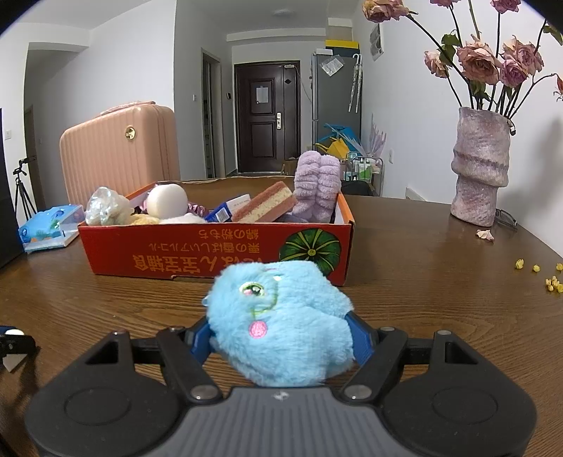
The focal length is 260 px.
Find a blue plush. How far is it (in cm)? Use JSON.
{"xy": [278, 324], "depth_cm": 11.2}
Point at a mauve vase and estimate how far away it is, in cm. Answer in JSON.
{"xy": [479, 164], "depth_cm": 37.1}
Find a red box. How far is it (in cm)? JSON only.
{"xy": [137, 251], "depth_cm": 25.7}
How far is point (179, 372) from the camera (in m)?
0.06
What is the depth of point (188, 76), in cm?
239.0
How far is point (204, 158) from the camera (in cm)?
326.9
